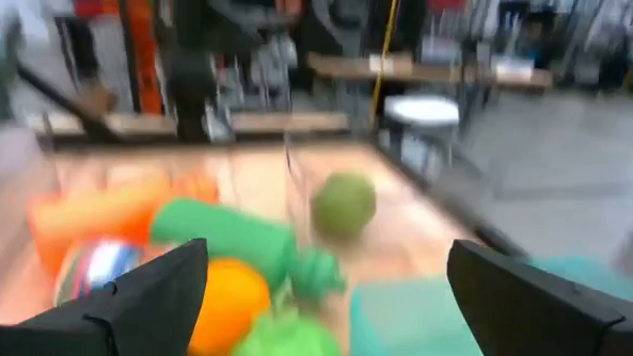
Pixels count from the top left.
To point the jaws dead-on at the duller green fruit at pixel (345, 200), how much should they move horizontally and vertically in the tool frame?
4.6cm right, 8.5cm down

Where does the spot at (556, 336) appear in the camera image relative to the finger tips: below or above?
below

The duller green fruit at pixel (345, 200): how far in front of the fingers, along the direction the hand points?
25.9cm

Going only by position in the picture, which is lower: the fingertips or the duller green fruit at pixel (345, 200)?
the fingertips

